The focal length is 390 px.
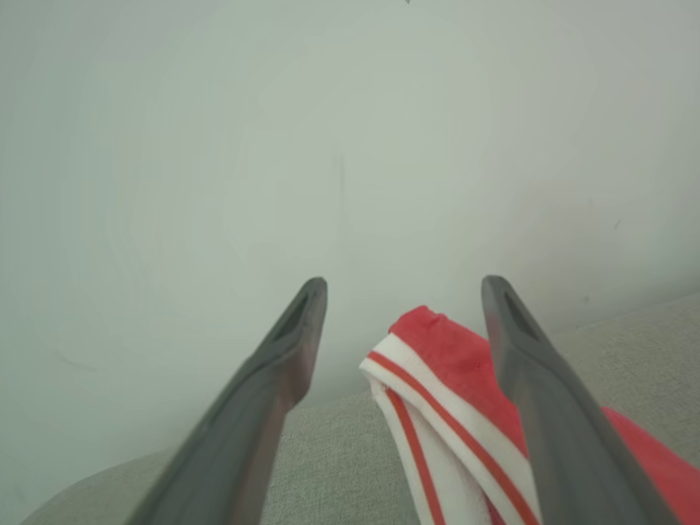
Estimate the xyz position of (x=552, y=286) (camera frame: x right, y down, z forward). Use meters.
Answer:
(0.219, 0.026, 0.391)

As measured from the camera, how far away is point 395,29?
0.936 feet

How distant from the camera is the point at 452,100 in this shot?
1.007ft

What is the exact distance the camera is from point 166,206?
338 millimetres

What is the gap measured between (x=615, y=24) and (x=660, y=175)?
0.493ft

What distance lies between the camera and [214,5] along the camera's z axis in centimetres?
27.9

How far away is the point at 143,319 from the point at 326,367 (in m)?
0.18

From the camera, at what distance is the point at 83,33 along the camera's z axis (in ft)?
0.93

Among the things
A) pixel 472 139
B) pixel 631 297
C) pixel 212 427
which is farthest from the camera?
pixel 631 297

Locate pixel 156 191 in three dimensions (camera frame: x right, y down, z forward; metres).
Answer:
(-0.156, -0.058, 0.333)

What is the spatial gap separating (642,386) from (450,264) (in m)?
0.19

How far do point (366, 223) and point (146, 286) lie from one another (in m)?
0.21

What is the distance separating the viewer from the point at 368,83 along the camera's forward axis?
301 mm

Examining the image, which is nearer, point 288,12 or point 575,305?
point 288,12

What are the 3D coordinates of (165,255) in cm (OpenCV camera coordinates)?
(-16.1, -0.6, 35.7)

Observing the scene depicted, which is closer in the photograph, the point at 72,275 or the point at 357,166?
the point at 357,166

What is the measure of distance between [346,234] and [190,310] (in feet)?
0.55

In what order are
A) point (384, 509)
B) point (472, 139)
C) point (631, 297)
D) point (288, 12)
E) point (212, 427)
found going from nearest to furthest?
point (212, 427), point (384, 509), point (288, 12), point (472, 139), point (631, 297)

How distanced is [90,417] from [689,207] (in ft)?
2.23

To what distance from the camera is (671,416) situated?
0.20 metres

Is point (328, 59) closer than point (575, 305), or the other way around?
point (328, 59)

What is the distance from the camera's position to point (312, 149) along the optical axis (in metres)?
0.32

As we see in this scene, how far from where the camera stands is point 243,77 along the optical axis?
0.978 feet
